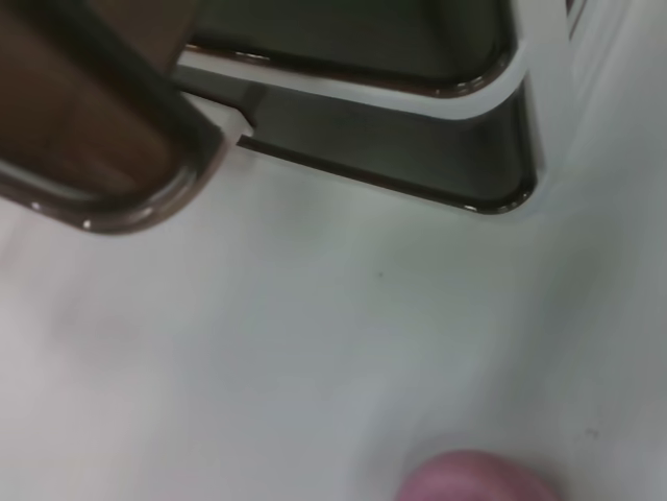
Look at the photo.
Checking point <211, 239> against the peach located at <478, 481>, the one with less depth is the peach located at <478, 481>.
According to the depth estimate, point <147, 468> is 12.2 inches from the camera.
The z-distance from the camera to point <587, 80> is 11.0 inches.
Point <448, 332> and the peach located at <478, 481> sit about 2.6 inches from each other.
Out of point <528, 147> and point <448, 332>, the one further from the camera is point <448, 332>.
